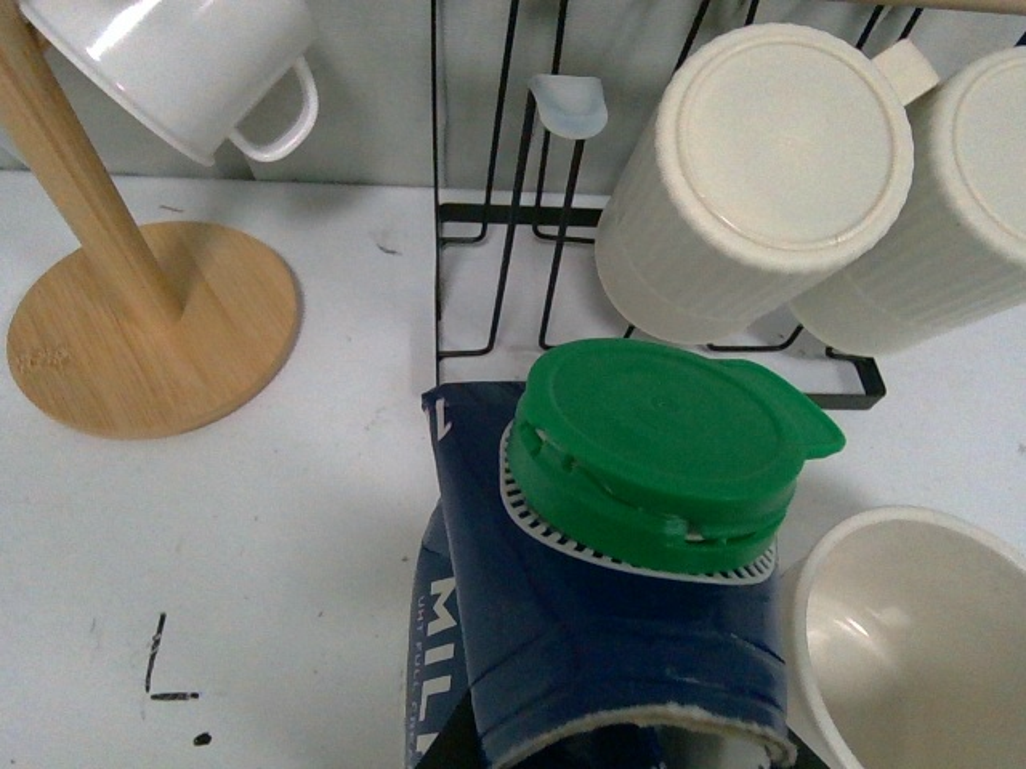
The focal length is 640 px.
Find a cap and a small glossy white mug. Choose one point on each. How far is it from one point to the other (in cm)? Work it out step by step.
Cap: pixel (666, 433), depth ≈ 7.2 cm
Small glossy white mug: pixel (178, 64), depth ≈ 19.9 cm
Offset across the image ≈ 16.4 cm
Depth offset = 19.9 - 7.2 = 12.7 cm
Total distance = √(offset across the image² + depth offset²) = √(16.4² + 12.7²) = 20.7 cm
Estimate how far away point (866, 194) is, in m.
0.175
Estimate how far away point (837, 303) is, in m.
0.238
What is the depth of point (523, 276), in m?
0.347
